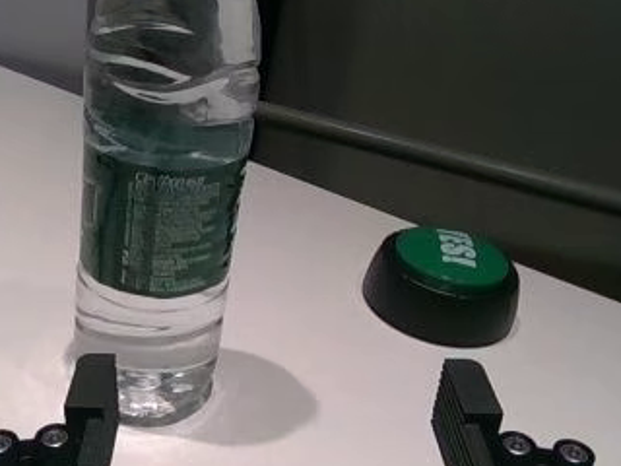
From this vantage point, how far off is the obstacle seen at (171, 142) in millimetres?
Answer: Estimated at 251 millimeters.
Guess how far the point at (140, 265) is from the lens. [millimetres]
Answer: Roughly 270 millimeters.
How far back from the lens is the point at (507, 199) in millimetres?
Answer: The point at (507, 199) sits about 920 millimeters away.
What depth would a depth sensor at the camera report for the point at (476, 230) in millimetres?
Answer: I'd estimate 945 millimeters.
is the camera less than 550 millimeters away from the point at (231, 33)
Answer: Yes
